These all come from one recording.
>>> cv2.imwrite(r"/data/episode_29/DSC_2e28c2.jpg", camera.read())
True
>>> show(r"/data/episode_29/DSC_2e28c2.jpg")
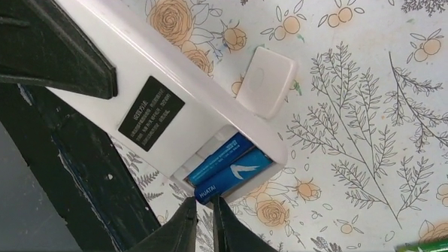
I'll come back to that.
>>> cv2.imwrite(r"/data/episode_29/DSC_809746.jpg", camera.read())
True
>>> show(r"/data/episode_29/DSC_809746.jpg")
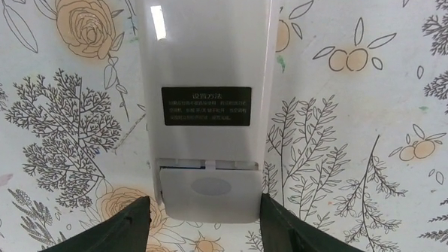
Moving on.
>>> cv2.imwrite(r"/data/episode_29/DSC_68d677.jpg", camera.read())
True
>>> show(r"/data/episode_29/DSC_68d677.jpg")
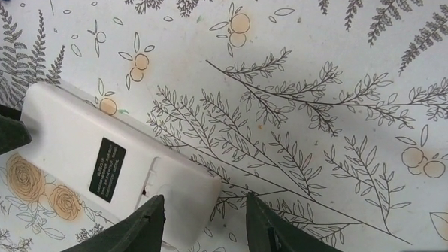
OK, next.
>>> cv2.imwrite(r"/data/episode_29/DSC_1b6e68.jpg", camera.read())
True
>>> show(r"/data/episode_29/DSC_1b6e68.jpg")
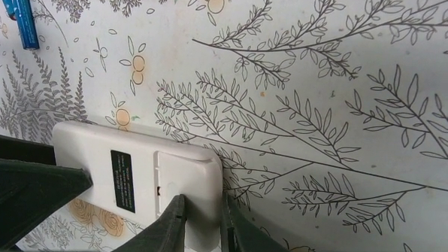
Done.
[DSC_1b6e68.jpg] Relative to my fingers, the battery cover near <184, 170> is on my left.
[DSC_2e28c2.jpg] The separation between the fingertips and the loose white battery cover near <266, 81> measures 12.7 centimeters.
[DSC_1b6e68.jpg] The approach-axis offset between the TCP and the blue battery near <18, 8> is 14.0 centimeters.
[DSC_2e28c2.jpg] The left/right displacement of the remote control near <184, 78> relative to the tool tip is 0.7 centimeters to the left.
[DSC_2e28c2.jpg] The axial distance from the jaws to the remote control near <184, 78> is 1.5 centimeters.
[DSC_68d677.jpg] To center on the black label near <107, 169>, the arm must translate left.
